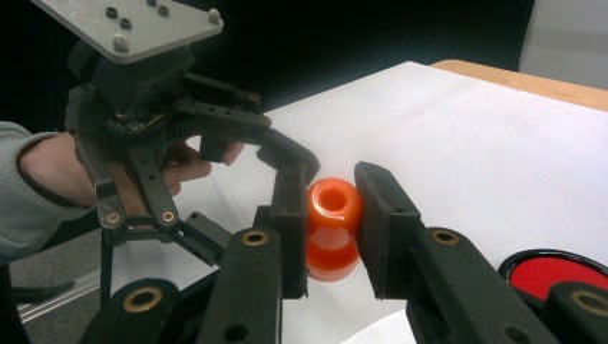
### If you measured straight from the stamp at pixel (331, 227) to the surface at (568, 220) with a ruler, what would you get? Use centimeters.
about 22.9 cm

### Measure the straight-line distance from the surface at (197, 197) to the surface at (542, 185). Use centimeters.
about 31.7 cm

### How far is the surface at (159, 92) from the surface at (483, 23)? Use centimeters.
about 138.1 cm

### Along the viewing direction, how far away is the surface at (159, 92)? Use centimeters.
about 16.8 cm

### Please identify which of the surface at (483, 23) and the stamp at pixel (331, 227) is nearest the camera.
the stamp at pixel (331, 227)

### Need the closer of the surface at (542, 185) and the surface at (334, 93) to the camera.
the surface at (542, 185)

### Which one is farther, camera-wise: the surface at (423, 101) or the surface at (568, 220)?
the surface at (423, 101)

